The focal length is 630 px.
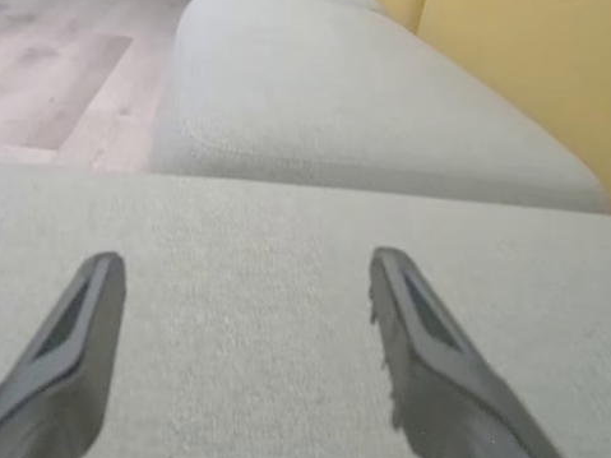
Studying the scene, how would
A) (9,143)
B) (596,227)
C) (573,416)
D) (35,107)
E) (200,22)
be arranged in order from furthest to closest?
(35,107) → (9,143) → (200,22) → (596,227) → (573,416)

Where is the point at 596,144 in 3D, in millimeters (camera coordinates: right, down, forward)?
(400, -118, 899)

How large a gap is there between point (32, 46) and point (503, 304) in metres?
2.148

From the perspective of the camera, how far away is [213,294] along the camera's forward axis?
35.7 cm

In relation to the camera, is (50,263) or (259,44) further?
(259,44)

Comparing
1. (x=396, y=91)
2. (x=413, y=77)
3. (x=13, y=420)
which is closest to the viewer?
(x=13, y=420)

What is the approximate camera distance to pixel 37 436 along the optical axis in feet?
0.228

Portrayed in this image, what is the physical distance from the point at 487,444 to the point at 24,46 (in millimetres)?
2361

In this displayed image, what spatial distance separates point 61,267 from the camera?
35.7 centimetres

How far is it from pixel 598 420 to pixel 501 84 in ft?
3.188

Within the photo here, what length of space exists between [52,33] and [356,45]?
164.2cm

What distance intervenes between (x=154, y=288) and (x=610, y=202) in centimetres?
67.9

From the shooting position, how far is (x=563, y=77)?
3.298 ft

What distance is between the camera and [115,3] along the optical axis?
3.015 meters

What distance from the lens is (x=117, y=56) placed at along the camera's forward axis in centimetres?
218.1

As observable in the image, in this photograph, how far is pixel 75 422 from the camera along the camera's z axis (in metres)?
0.078

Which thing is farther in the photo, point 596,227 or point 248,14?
point 248,14

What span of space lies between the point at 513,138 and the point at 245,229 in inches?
20.61

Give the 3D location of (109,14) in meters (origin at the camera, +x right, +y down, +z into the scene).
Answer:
(-0.907, -0.995, 2.783)

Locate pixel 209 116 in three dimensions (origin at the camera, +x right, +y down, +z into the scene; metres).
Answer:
(-0.116, -0.136, 0.741)

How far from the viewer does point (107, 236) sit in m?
0.398

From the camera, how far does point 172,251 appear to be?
39.2cm
